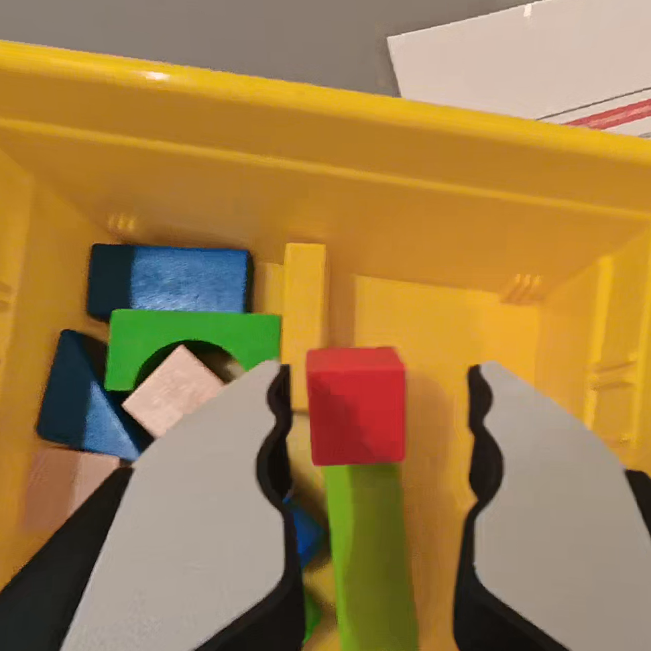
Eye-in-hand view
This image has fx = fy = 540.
The plain wooden cube at x=172, y=393 — depth? -> ~0.20 m
Checking: how far is the green arch at x=189, y=336 from my camera right now? -> ~0.20 m
Estimate how far from the lens the red cube at x=355, y=403 is. -> ~0.15 m
What is the depth value of the long green block at x=374, y=556? -> ~0.19 m
Is the camera closer to the yellow box at x=293, y=103 than to the surface at x=526, y=641? -> no
